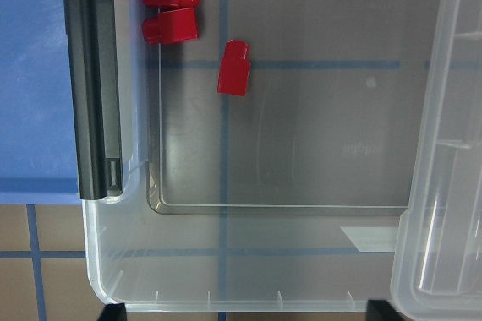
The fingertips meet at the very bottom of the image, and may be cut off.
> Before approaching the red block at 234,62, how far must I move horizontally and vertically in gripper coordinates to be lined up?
right: 0.8 cm, up: 14.1 cm
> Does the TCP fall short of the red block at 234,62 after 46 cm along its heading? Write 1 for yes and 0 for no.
0
